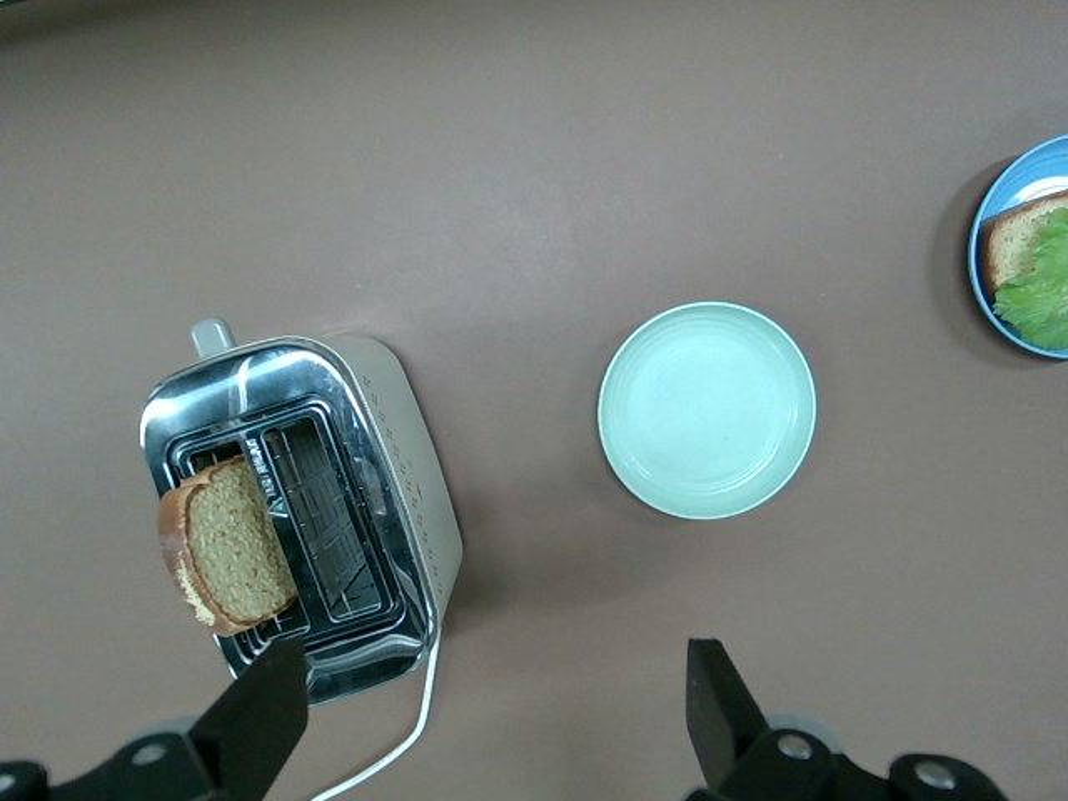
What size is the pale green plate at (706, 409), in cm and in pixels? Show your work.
Physical size ≈ 19.9 cm
Opposite edges: (598, 410), (815, 410)
Size in the image = 815 − 598 = 217 px
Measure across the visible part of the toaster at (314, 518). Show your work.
Physical size ≈ 24.4 cm
Opposite edges: (248, 346), (377, 682)
Size in the image = √((377 − 248)² + (682 − 346)²) = 360 px
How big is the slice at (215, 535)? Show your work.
Physical size ≈ 10.1 cm
Opposite edges: (194, 476), (249, 626)
Size in the image = √((249 − 194)² + (626 − 476)²) = 160 px
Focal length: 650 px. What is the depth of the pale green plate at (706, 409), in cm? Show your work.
Distance = focal length × physical size / size in the image = 650 × 19.9 / 217 = 59.6 cm
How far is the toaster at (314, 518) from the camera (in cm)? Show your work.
Distance = focal length × physical size / size in the image = 650 × 24.4 / 360 = 44.1 cm
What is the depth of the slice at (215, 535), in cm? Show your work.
Distance = focal length × physical size / size in the image = 650 × 10.1 / 160 = 41.0 cm
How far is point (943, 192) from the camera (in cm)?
58.5
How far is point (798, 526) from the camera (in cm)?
62.0
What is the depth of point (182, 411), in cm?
41.7
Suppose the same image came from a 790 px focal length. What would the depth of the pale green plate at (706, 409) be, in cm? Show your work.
Distance = focal length × physical size / size in the image = 790 × 19.9 / 217 = 72.4 cm
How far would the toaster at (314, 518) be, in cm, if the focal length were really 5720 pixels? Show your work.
Distance = focal length × physical size / size in the image = 5720 × 24.4 / 360 = 387.7 cm
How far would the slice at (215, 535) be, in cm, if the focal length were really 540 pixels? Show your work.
Distance = focal length × physical size / size in the image = 540 × 10.1 / 160 = 34.1 cm
